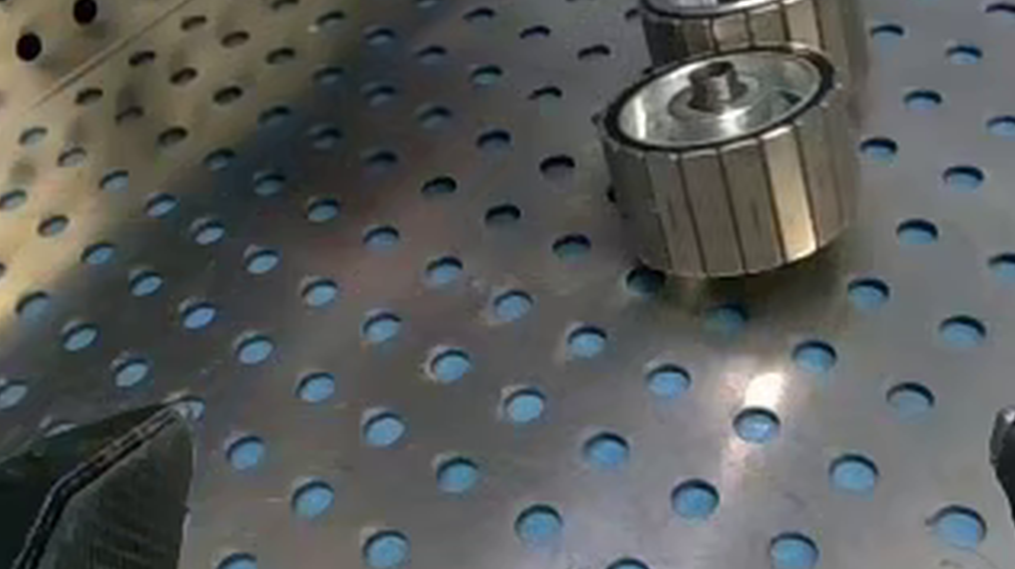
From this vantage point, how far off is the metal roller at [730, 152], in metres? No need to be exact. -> Roughly 0.17 m.
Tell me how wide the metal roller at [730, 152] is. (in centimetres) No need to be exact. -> roughly 4 cm
